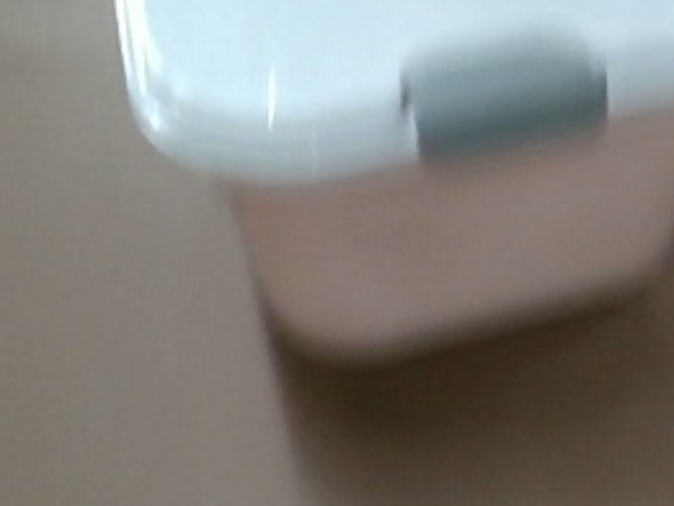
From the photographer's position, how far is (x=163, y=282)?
50.4cm

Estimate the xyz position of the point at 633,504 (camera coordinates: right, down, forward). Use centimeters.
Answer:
(11.8, 10.1, 38.2)

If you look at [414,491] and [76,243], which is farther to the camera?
[76,243]

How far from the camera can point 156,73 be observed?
1.172ft

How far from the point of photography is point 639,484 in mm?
387

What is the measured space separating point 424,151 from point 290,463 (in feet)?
0.516

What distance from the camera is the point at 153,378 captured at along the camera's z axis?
464 millimetres

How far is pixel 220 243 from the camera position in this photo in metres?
0.515

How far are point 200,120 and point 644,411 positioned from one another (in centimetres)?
21.7

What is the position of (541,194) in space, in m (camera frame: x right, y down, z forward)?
(0.076, -0.022, 0.369)

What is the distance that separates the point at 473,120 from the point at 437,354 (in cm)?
15.0

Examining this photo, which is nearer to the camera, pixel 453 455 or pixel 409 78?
pixel 409 78

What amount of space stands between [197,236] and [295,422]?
129 millimetres

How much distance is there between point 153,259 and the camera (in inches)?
20.27

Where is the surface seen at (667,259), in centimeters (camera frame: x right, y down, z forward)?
(15.9, 0.3, 46.7)

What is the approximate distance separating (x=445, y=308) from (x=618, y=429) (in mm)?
90

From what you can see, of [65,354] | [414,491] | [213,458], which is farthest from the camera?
[65,354]

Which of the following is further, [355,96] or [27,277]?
[27,277]

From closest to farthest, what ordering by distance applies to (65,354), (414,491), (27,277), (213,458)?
(414,491) < (213,458) < (65,354) < (27,277)

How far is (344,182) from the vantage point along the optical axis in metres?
0.340

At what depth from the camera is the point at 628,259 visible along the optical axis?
1.435 feet

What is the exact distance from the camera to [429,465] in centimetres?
41.0

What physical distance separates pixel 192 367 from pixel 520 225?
16.7cm
